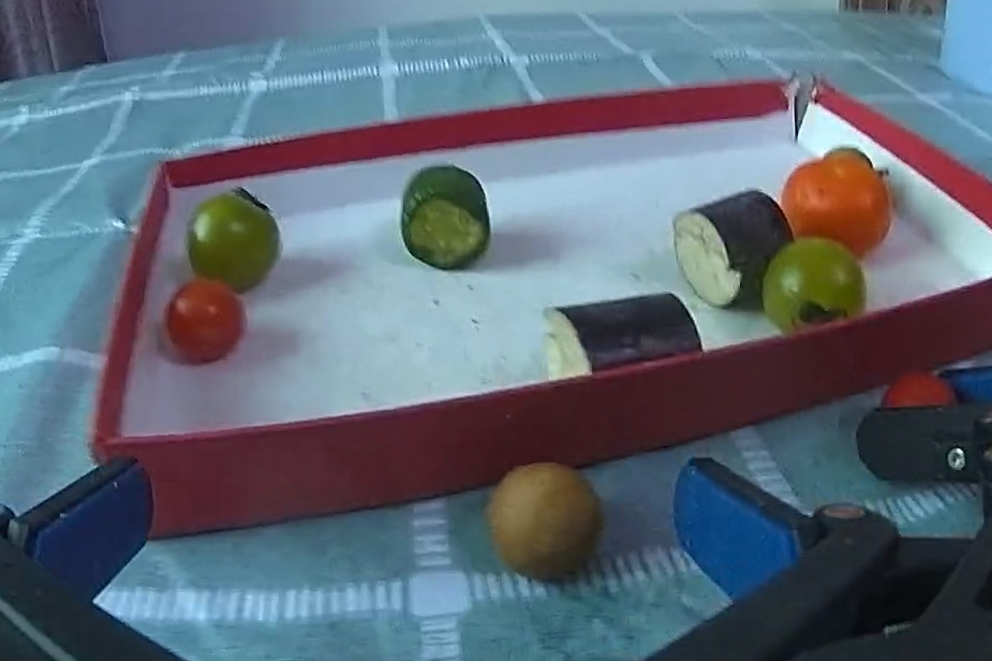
The dull brown round fruit seen at (542, 512) is approximately 25 mm in width.
The span of the red tomato seen at (202, 319) from edge to edge is 27 mm.
Relative to the camera, the tray seen at (381, 377) sits at a depth of 242 mm.
Measured from the camera, the red tomato seen at (202, 319) is 246 mm away.
The estimated depth of the dull brown round fruit seen at (542, 512) from the camera is 166 mm.
